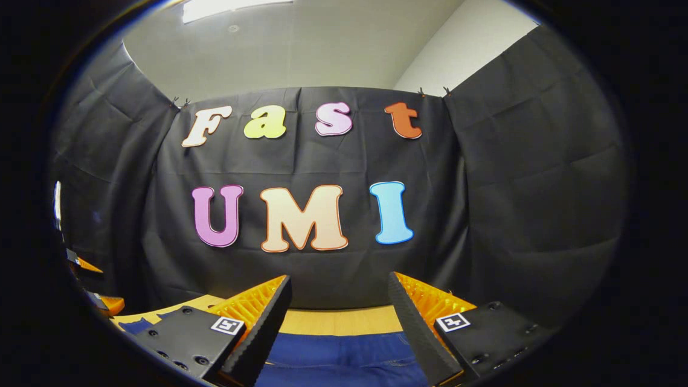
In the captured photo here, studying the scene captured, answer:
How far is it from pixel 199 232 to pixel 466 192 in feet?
4.435

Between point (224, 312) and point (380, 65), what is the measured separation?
251.5 cm

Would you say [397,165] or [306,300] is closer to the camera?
[306,300]

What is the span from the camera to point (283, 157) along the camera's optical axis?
0.836m

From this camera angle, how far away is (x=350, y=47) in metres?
1.469

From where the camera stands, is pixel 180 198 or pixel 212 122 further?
pixel 212 122

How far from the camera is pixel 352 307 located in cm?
70.5

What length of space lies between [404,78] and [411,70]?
6.84 inches

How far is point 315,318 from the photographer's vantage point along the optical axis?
634 millimetres

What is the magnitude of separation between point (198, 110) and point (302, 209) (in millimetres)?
927

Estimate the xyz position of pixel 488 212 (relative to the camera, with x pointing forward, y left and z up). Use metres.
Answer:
(0.782, -0.735, -0.115)

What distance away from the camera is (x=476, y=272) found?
0.777m

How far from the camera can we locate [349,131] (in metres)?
0.926

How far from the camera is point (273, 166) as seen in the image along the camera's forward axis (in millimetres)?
813

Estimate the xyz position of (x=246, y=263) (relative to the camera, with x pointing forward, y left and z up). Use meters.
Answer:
(0.687, 0.404, -0.334)

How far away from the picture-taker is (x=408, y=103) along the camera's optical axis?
3.483ft

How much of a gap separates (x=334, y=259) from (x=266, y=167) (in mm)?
532

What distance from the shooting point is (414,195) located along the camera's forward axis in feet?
2.793

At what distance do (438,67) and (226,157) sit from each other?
1926 mm

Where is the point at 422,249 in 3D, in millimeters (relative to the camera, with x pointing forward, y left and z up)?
(782, -351, -286)
